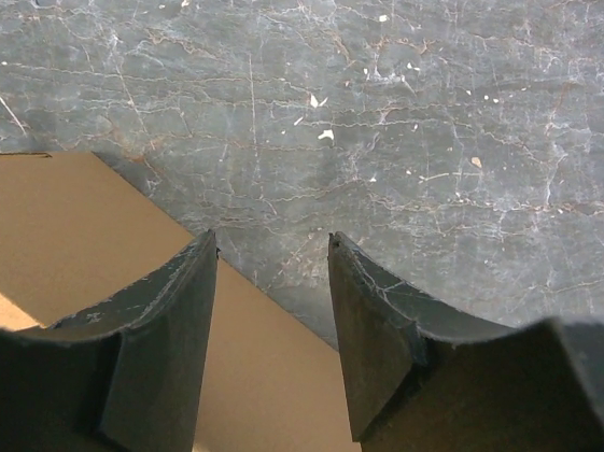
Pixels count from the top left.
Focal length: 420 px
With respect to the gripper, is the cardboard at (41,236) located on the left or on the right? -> left
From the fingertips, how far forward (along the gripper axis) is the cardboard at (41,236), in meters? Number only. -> 0.017
